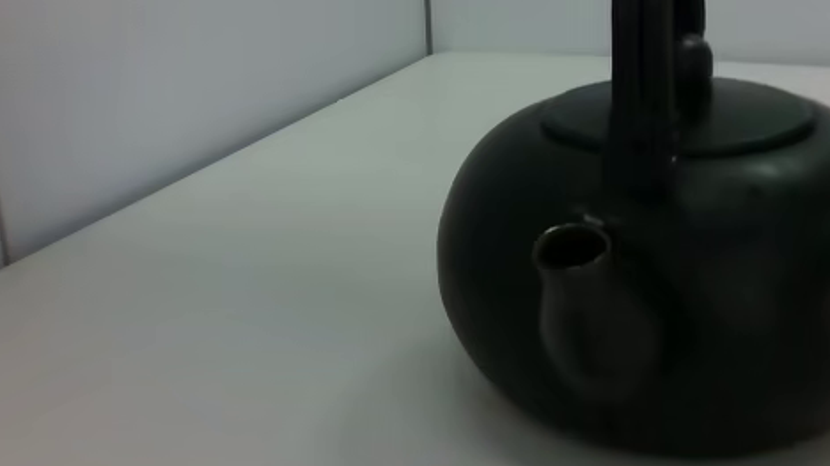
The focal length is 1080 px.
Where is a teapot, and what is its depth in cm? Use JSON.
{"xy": [696, 275], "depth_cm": 26.5}
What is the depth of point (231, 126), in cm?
61.6
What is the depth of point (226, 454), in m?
0.325
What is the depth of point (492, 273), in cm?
29.9
